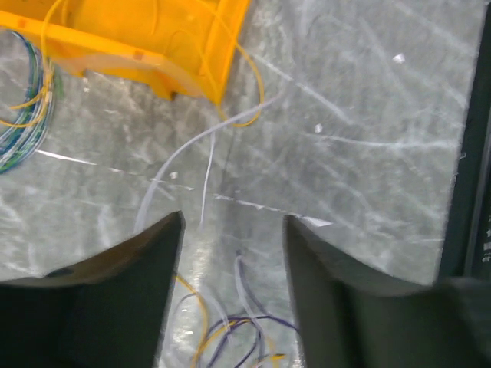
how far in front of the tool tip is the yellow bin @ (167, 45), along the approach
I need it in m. 0.209 m
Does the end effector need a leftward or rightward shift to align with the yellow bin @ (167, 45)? Left
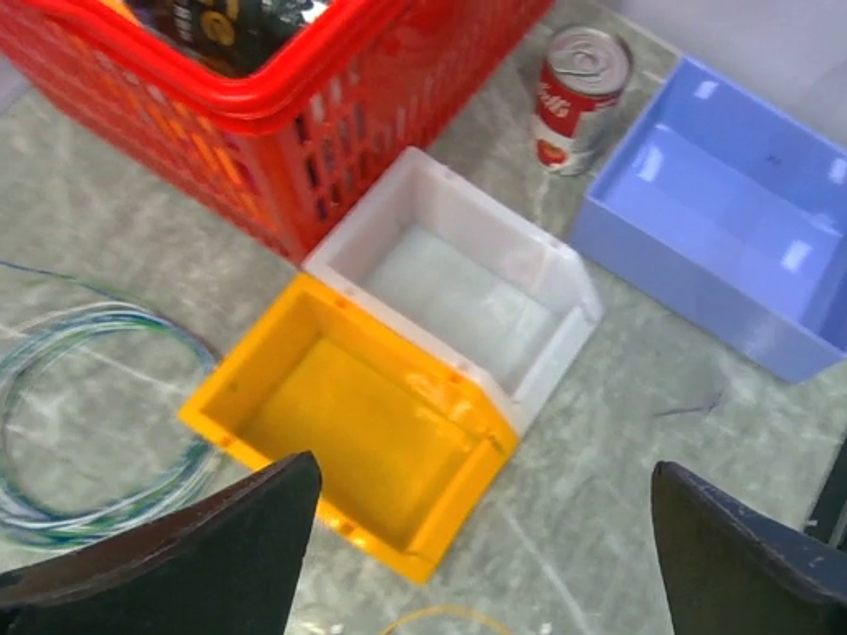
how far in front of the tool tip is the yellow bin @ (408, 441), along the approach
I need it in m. 0.192 m
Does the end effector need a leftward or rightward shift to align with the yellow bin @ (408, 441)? Left
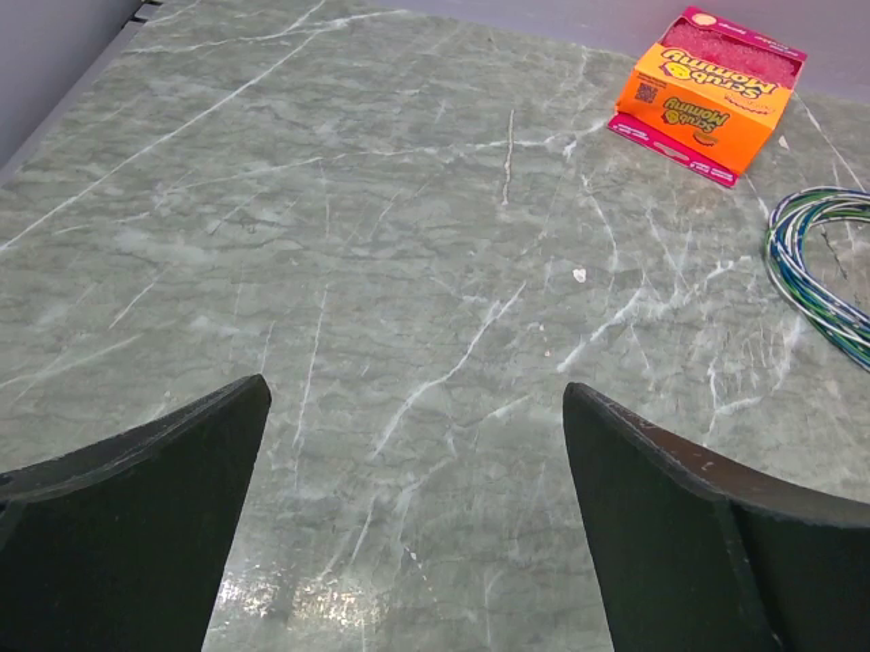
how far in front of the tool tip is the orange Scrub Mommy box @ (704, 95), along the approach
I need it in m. 0.278 m
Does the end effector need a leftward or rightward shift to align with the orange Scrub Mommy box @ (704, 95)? Right
